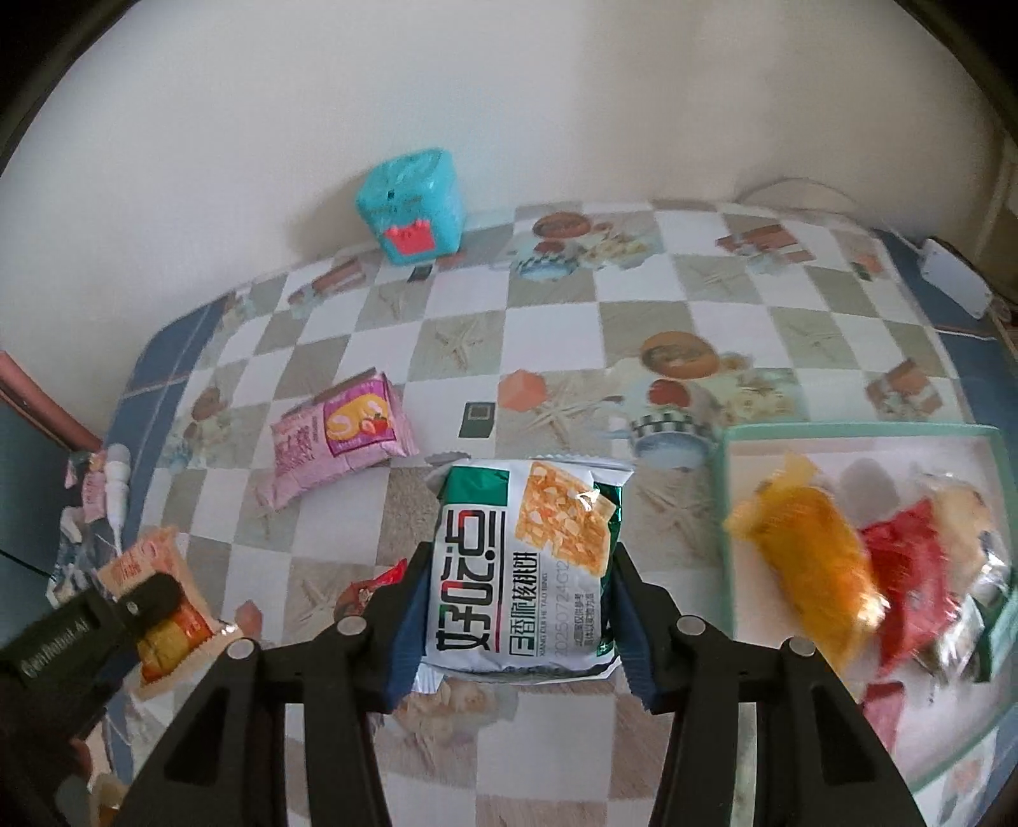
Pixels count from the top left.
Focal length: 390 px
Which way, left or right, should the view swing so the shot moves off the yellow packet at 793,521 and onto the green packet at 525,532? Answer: left
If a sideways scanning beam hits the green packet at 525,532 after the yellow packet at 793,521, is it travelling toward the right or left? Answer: left
